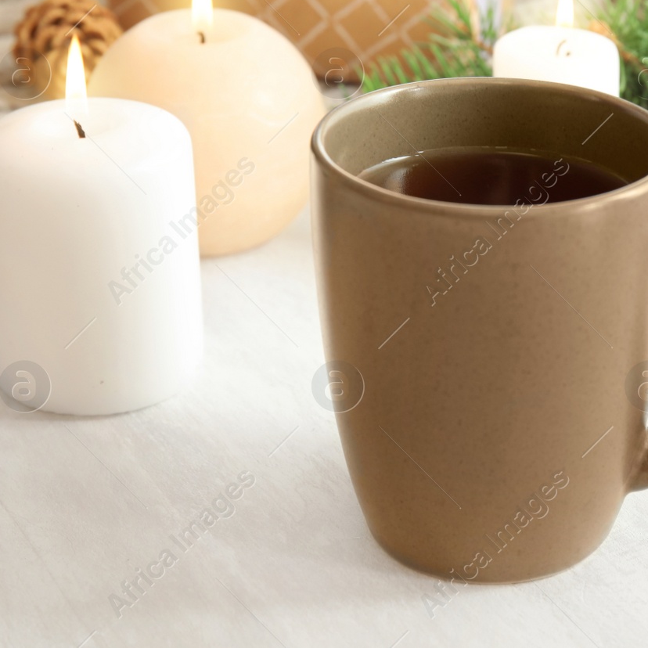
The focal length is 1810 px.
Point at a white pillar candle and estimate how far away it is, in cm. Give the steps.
Position in the image: (91, 251)
Edge pixels: (73, 41), (103, 413)
Span in the image = sqrt((103 - 73)^2 + (413 - 41)^2) = 373 px
Actual span: about 10.4 cm
Depth = focal length * actual span / span in the image = 1810 * 10.4 / 373 = 50.5 cm
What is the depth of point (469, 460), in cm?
43.4
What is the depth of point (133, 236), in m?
0.50
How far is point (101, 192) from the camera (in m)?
0.49
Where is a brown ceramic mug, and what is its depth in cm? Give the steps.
Position in the image: (515, 325)
Edge pixels: (504, 81), (526, 577)
Span in the image = sqrt((526 - 504)^2 + (577 - 81)^2) = 496 px
Actual span: about 11.9 cm
Depth = focal length * actual span / span in the image = 1810 * 11.9 / 496 = 43.4 cm
